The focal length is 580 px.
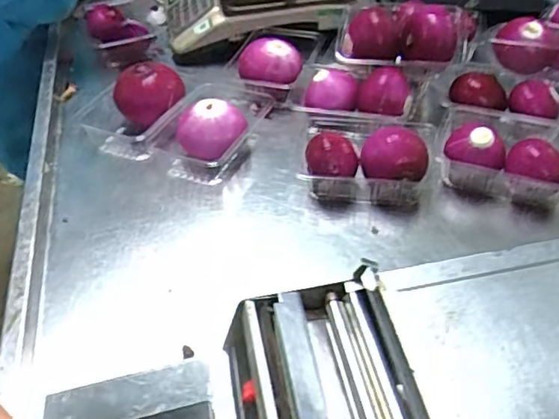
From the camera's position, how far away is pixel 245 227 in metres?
0.73

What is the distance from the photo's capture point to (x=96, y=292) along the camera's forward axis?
0.66 m

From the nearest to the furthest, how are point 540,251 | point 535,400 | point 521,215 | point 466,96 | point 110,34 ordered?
point 535,400, point 540,251, point 521,215, point 466,96, point 110,34

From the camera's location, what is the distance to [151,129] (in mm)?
799

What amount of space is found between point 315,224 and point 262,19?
0.46 m

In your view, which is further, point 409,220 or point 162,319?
point 409,220

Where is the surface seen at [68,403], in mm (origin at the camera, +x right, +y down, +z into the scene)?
(-166, 153, 453)

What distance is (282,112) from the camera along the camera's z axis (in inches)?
34.93

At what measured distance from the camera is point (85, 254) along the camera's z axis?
0.69 metres

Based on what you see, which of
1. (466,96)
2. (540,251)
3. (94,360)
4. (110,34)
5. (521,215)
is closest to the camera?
(540,251)

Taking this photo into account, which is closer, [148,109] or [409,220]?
[409,220]

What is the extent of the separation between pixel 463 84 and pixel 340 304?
53.5 cm

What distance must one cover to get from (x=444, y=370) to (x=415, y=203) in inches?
15.09

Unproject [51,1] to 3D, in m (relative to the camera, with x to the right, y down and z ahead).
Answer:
(-0.372, -0.338, 0.939)

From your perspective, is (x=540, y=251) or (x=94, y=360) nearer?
(x=540, y=251)

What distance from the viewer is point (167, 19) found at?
3.455 ft

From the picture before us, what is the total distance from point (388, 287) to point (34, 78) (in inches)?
34.06

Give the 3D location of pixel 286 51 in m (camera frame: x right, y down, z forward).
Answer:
(0.010, -0.244, 0.889)

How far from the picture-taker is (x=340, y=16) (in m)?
1.04

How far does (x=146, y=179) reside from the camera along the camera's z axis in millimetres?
795

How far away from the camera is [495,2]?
111.2 centimetres

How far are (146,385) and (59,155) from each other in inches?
19.14

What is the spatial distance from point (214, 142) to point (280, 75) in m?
0.17
